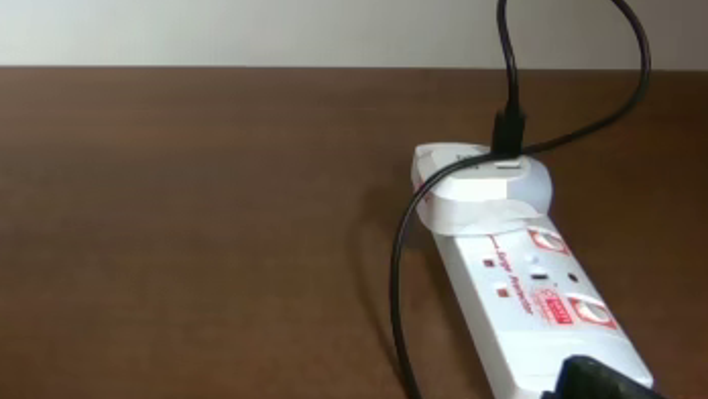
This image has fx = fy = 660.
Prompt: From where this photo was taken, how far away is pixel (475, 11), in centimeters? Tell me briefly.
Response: The distance between the lens and pixel (475, 11) is 62.0 centimeters.

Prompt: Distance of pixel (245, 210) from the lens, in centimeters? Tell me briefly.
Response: The depth of pixel (245, 210) is 42.2 centimeters.

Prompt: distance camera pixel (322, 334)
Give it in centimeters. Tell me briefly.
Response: From the lens, pixel (322, 334) is about 34.0 centimeters away.

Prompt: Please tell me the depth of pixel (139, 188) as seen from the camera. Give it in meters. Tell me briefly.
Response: From the lens, pixel (139, 188) is about 0.428 meters away.

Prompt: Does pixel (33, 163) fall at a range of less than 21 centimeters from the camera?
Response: No

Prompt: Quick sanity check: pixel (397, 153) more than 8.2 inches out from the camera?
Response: Yes

